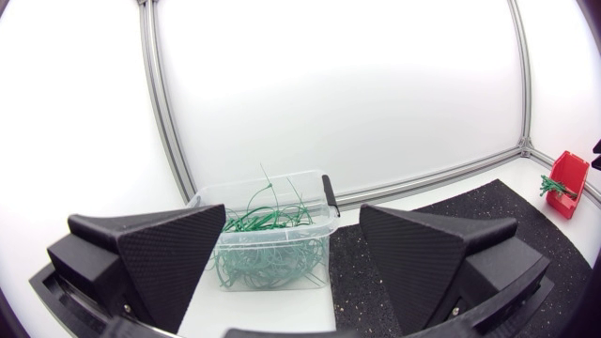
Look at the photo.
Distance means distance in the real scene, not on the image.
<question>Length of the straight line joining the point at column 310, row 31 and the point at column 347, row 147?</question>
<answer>around 319mm</answer>
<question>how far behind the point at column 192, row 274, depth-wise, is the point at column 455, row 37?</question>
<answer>around 380mm</answer>
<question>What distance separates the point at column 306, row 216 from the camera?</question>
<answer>around 429mm</answer>
